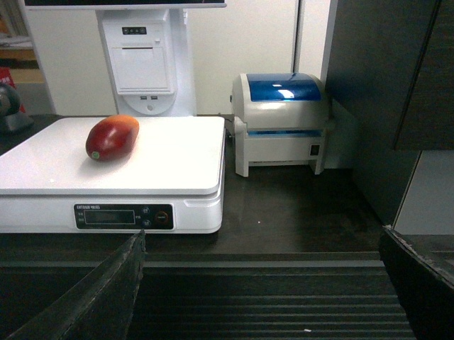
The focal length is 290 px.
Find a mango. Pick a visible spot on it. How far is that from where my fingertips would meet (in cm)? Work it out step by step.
Where the fingertips would meet: pixel (257, 241), depth ≈ 10.1 cm
Mango: pixel (111, 137), depth ≈ 39.8 cm
Forward = object depth - fingertip depth = 39.8 - 10.1 = 29.7 cm
Right of the fingertips ≈ -17.5 cm
Down from the fingertips ≈ -7.7 cm
Distance = √(forward² + right² + down²) = √(29.7² + (-17.5)² + (-7.7)²) = 35.3 cm
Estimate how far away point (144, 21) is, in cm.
55.2
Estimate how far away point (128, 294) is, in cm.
8.8
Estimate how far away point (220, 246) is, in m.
0.399
